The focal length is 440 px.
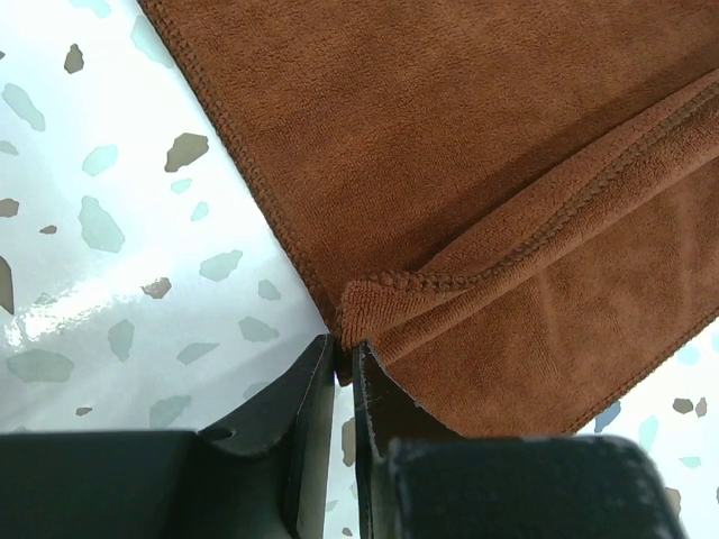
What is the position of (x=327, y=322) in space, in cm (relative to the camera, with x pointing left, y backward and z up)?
(1.6, -17.7, -2.0)

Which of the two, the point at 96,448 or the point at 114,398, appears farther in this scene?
the point at 114,398

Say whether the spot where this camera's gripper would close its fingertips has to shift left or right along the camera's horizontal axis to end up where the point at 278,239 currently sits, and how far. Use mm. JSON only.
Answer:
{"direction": "left", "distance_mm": 27}

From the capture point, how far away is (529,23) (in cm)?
19.1

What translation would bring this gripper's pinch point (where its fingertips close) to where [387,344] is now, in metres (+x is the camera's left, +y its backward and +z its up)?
(-0.016, -0.021, -0.003)

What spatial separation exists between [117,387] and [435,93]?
0.170m

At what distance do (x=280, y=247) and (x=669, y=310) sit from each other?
19.3cm

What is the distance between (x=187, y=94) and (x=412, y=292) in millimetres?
112

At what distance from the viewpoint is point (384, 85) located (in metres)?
0.177

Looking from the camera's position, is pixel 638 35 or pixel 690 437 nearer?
pixel 638 35

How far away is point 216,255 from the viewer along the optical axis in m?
0.168

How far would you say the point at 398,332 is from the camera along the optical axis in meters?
0.170

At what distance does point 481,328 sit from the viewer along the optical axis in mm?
192

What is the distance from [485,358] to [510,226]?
59mm

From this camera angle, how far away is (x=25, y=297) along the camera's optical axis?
0.502ft

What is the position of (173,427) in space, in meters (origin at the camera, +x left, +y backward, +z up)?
(0.074, -0.167, -0.059)

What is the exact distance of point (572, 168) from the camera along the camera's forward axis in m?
0.189

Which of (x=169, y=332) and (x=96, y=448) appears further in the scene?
(x=169, y=332)

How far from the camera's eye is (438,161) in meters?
0.183

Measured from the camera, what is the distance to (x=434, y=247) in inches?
7.24

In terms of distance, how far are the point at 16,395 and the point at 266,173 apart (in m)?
0.120

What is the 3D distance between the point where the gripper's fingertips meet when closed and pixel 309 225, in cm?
5.2

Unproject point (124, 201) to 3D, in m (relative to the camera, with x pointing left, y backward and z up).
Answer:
(0.089, -0.160, 0.026)

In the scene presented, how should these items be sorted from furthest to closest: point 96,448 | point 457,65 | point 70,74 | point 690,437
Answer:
point 690,437 → point 457,65 → point 70,74 → point 96,448

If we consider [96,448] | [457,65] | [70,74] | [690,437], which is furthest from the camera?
[690,437]

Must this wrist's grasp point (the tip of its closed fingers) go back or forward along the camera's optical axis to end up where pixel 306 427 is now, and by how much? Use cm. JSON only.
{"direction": "back", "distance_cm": 6.9}

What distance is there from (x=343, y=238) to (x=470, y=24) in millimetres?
107
